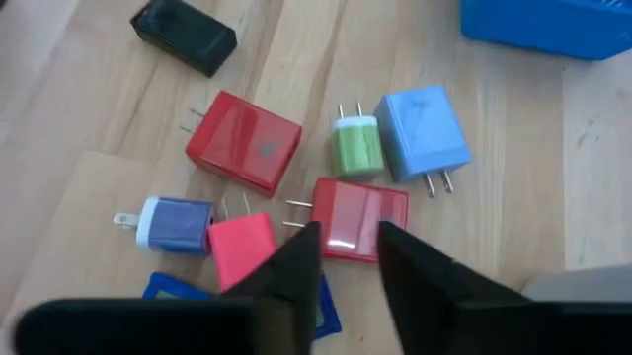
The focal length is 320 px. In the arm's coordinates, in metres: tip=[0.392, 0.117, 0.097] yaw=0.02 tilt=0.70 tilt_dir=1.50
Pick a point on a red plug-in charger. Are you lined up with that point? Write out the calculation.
Red plug-in charger: pixel (350, 206)
Where the gripper would land if it went straight down: (328, 254)
Error right in the image ≈ 0.013 m
Error up in the image ≈ 0.026 m
Image right, in the arm's axes = (cos(yaw), sin(yaw)) = (cos(0.02), sin(0.02)) = (1.000, 0.020)
Image up, in the arm's axes = (-sin(yaw), cos(yaw)) = (-0.020, 1.000)
Move = error right · image right + error up · image up = 0.013 · (1.000, 0.020) + 0.026 · (-0.020, 1.000) = (0.012, 0.026) m
Target = tip + move = (0.392, 0.117) + (0.012, 0.026) = (0.404, 0.143) m
Length of the move = √(0.012² + 0.026²) = 0.029 m
Lined up (within 0.02 m)? 0.029 ≥ 0.02, so no
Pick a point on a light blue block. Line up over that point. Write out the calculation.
Light blue block: pixel (425, 144)
Where the gripper would land if it went straight down: (328, 254)
Error right in the image ≈ 0.059 m
Error up in the image ≈ 0.066 m
Image right, in the arm's axes = (cos(yaw), sin(yaw)) = (cos(0.02), sin(0.02)) = (1.000, 0.020)
Image up, in the arm's axes = (-sin(yaw), cos(yaw)) = (-0.020, 1.000)
Move = error right · image right + error up · image up = 0.059 · (1.000, 0.020) + 0.066 · (-0.020, 1.000) = (0.058, 0.067) m
Target = tip + move = (0.392, 0.117) + (0.058, 0.067) = (0.450, 0.184) m
Length of the move = √(0.058² + 0.067²) = 0.089 m
Already lined up (within 0.02 m)? 0.089 ≥ 0.02, so no
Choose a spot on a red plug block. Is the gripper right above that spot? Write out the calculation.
Red plug block: pixel (244, 139)
Where the gripper would land if it went straight down: (328, 254)
Error right in the image ≈ -0.048 m
Error up in the image ≈ 0.063 m
Image right, in the arm's axes = (cos(yaw), sin(yaw)) = (cos(0.02), sin(0.02)) = (1.000, 0.020)
Image up, in the arm's axes = (-sin(yaw), cos(yaw)) = (-0.020, 1.000)
Move = error right · image right + error up · image up = -0.048 · (1.000, 0.020) + 0.063 · (-0.020, 1.000) = (-0.049, 0.062) m
Target = tip + move = (0.392, 0.117) + (-0.049, 0.062) = (0.343, 0.179) m
Length of the move = √((-0.049)² + 0.062²) = 0.079 m
Lined up (within 0.02 m)? 0.079 ≥ 0.02, so no
